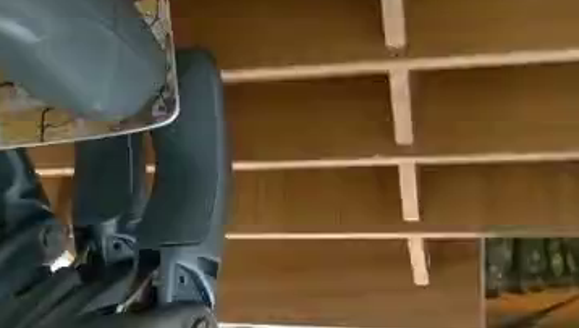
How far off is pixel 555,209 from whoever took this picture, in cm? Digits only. 18.1
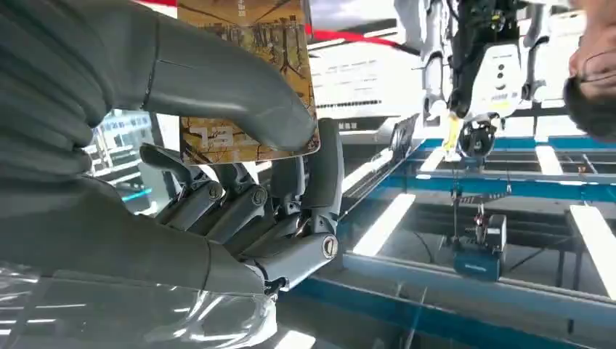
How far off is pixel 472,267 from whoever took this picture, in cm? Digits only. 187.5
